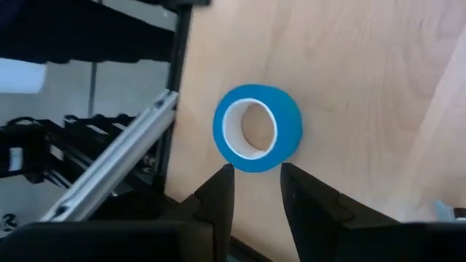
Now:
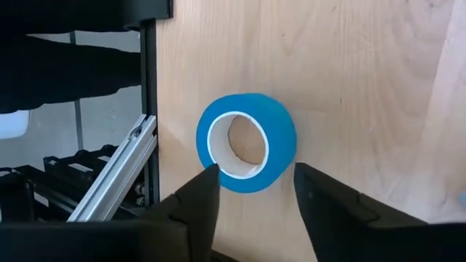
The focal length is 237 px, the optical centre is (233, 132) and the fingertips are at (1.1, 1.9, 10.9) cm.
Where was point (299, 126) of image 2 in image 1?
[306, 122]
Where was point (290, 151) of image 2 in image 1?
[295, 142]
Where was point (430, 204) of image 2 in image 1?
[406, 207]
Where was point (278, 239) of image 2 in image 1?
[269, 219]
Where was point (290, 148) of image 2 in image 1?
[294, 139]
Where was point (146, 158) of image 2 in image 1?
[163, 130]
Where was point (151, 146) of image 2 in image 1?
[169, 120]
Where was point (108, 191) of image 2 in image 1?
[121, 157]
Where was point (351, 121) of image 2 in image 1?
[353, 124]
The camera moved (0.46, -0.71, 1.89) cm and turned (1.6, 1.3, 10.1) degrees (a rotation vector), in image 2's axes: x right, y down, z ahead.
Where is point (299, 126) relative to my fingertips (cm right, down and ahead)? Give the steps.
Same point in image 1: (306, 122)
Lens distortion: small
Corrected for the turn = (306, 122) rotated by (-1.6, -1.3, -10.1) degrees = (298, 117)
Parallax in y = 117 − 126 = -9 px, too small to triangulate
Estimated depth ≈ 14.8 cm
Right of the camera = (x − centre x) × depth ÷ focal length = (299 − 233) × 14.8 ÷ 237 = 4.1 cm
Down from the camera = (y − centre y) × depth ÷ focal length = (126 − 132) × 14.8 ÷ 237 = -0.4 cm
From the fingertips = (right, down, depth) − fingertips = (4.1, -0.4, 14.8) − (1.1, 1.9, 10.9) = (3.0, -2.3, 3.9) cm
Between the fingers? no
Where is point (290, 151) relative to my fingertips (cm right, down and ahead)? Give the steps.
Same point in image 1: (295, 142)
Lens distortion: small
Corrected for the turn = (295, 142) rotated by (-1.6, -1.3, -10.1) degrees = (291, 138)
Parallax in y = 138 − 151 = -13 px
Pixels from centre = 138 − 132 = 6 px
Depth = (focal length × move down − pixels from centre × move ahead) ÷ parallax = (237 × (-0.71) − 6 × 1.89) ÷ (-13) = (-168.27 − 11.34) ÷ (-13) = -179.61 ÷ (-13) = 13.8 cm
Right of the camera = (x − centre x) × depth ÷ focal length = (290 − 233) × 13.8 ÷ 237 = 3.3 cm
Down from the camera = (y − centre y) × depth ÷ focal length = (151 − 132) × 13.8 ÷ 237 = 1.1 cm
From the fingertips = (right, down, depth) − fingertips = (3.3, 1.1, 13.8) − (1.1, 1.9, 10.9) = (2.2, -0.8, 2.9) cm
Between the fingers? no
